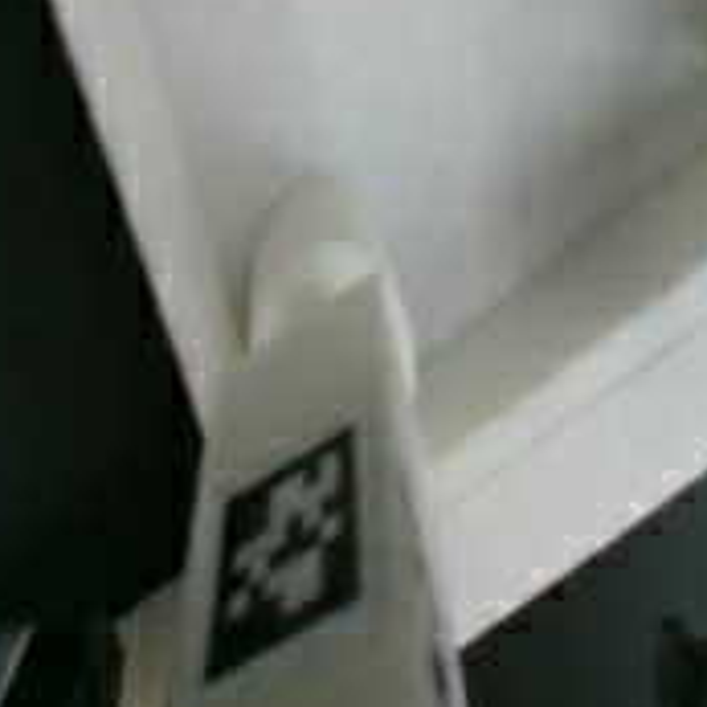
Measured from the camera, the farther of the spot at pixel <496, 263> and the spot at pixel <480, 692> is the spot at pixel <480, 692>.
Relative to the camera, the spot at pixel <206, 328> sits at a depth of 12.4 cm.
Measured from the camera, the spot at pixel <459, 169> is 15.0 cm away.
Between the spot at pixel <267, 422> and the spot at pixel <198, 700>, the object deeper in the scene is the spot at pixel <267, 422>.
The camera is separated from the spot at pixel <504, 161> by 15.1 cm.
